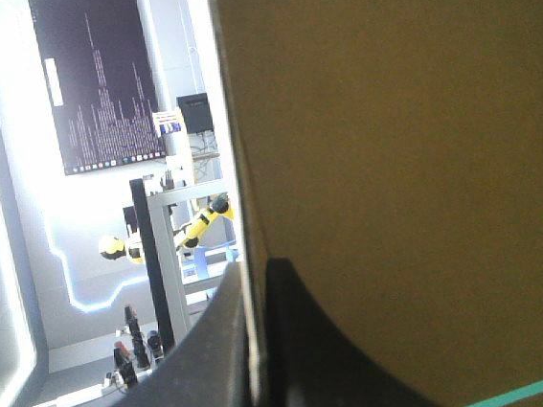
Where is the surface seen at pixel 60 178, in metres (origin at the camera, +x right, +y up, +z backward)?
(-1.901, 0.226, -4.234)

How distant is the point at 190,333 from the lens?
0.085 metres

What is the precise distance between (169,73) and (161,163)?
83.7 centimetres

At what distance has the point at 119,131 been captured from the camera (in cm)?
421.4

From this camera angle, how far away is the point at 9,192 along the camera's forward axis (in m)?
4.204

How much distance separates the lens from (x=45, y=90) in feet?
13.384

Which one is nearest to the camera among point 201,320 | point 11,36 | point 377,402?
point 377,402

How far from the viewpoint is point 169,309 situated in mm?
1825

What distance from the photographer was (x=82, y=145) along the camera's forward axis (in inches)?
164.12

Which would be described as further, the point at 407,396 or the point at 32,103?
the point at 32,103

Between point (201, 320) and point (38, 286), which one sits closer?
point (201, 320)

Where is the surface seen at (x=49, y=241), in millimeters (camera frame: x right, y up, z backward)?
(-2027, -348, -4323)

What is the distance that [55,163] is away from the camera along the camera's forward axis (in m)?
4.204

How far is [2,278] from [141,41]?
7.948 feet

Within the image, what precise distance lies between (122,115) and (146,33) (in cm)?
78.1

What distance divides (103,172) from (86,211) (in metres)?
0.388

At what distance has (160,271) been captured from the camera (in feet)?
5.891

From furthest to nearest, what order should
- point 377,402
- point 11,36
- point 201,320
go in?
1. point 11,36
2. point 201,320
3. point 377,402

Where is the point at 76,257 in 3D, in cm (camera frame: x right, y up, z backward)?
(-180.2, -49.3, -438.2)

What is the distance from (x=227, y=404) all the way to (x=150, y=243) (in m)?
1.758

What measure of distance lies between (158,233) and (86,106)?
110.11 inches

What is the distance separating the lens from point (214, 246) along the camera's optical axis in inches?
178.93

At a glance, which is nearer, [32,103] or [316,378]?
[316,378]
